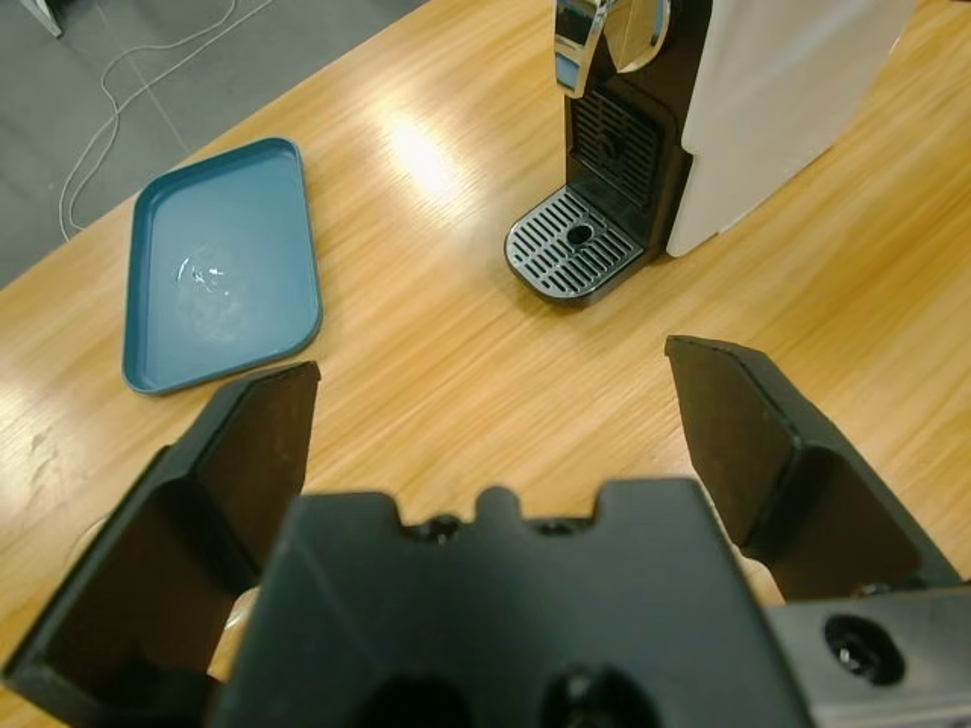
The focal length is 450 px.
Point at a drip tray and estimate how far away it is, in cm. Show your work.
Position in the image: (565, 249)
Edge pixels: (535, 289), (600, 214)
Size in pixels = √((600 − 535)² + (289 − 214)²) = 99 px
Real size ≈ 7.4 cm
Depth = focal length × real size / size in pixels = 450 × 7.4 / 99 = 33.6 cm
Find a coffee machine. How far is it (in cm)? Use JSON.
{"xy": [703, 102], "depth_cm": 20.4}
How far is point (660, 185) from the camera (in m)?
0.26
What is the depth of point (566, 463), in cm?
29.3
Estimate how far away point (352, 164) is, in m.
0.42
